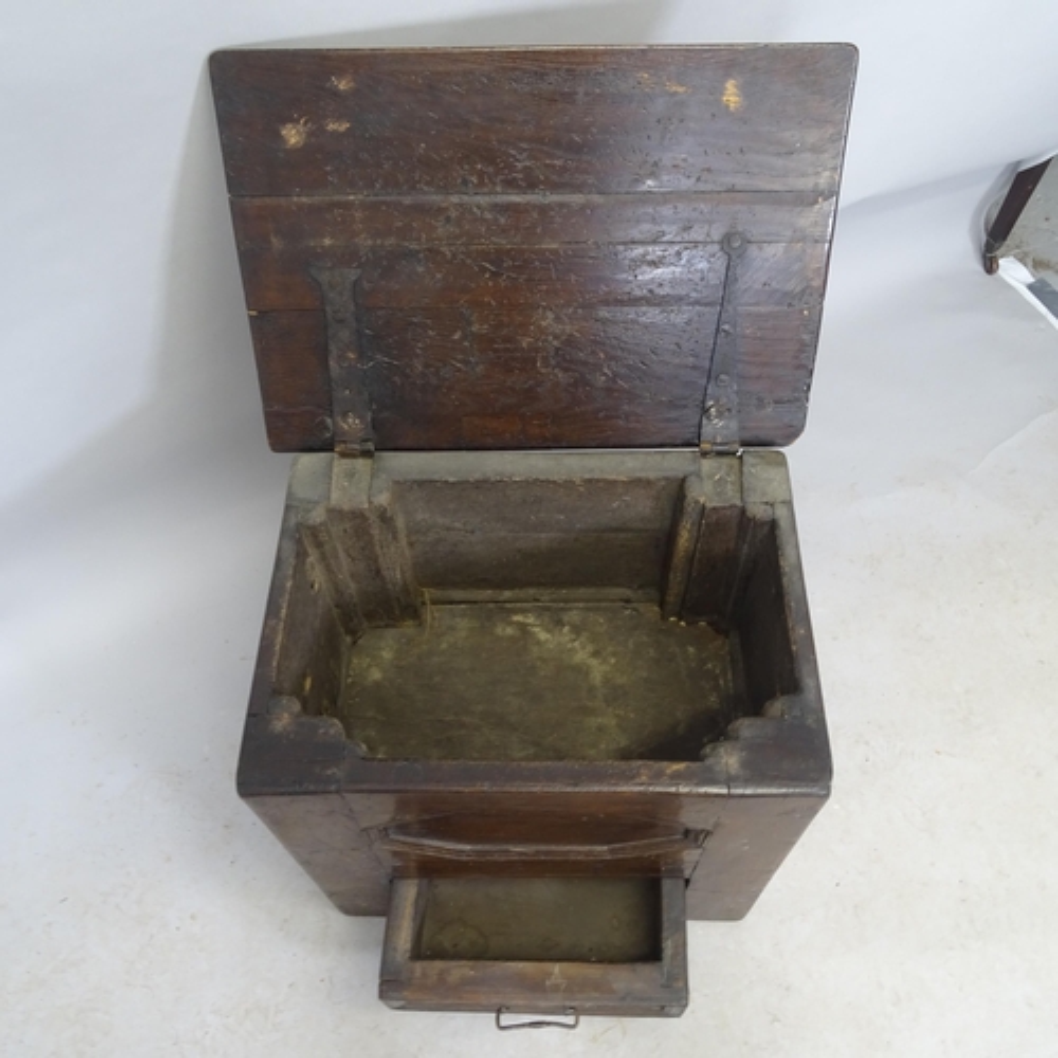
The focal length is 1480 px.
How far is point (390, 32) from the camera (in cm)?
116.7
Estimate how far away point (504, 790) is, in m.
1.053
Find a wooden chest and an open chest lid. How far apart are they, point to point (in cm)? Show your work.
Wooden chest: at (534, 494), depth ≈ 128.7 cm
Open chest lid: at (536, 242), depth ≈ 118.5 cm
Difference in the image plane ≈ 19.9 cm
Depth difference = 128.7 - 118.5 = 10.2 cm
Distance = √(difference in the image plane² + depth difference²) = √(19.9² + 10.2²) = 22.4 cm
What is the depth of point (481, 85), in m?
1.133
